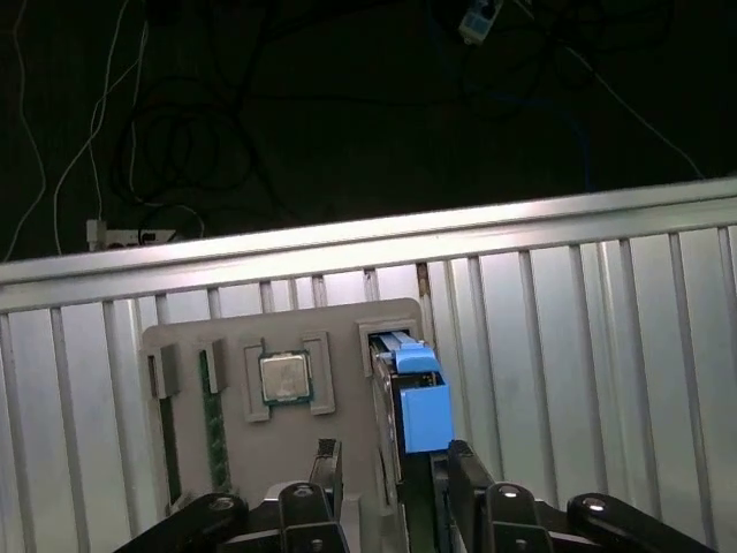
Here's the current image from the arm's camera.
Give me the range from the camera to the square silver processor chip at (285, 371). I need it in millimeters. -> That's 324 mm.
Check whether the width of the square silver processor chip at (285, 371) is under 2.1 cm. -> nope
